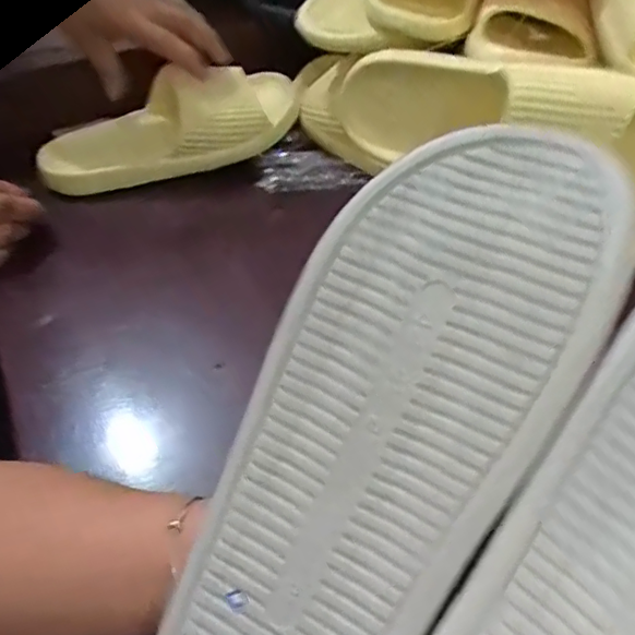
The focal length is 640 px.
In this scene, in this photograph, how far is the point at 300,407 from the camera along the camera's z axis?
0.254 meters

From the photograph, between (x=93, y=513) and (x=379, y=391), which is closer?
(x=379, y=391)

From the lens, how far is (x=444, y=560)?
0.228 metres

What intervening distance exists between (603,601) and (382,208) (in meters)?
0.160

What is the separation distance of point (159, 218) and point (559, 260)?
0.448 m

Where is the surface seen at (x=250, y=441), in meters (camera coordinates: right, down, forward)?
(-0.027, 0.050, 0.259)

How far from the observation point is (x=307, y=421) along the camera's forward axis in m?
0.253

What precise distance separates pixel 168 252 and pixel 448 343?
422 millimetres

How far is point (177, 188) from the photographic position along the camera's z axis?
0.614 meters

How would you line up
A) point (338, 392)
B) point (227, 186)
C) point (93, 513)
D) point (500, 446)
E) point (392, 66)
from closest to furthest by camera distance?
point (500, 446) < point (338, 392) < point (93, 513) < point (392, 66) < point (227, 186)

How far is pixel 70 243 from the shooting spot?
59.4 cm

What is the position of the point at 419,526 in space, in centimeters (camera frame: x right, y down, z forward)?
(3.7, 7.6, 23.2)

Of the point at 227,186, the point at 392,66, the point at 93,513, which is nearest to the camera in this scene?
the point at 93,513

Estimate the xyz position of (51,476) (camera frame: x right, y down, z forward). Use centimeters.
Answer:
(-13.7, 8.2, 33.1)

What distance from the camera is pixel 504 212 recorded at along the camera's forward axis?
23.7 cm

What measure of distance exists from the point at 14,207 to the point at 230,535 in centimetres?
41.6

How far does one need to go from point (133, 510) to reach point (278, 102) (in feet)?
1.566

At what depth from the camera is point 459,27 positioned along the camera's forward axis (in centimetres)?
50.7

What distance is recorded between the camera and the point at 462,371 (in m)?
0.234

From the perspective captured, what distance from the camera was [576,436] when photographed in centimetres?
22.1

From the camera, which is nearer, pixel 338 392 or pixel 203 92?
pixel 338 392

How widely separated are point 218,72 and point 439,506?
495mm

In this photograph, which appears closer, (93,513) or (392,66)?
(93,513)
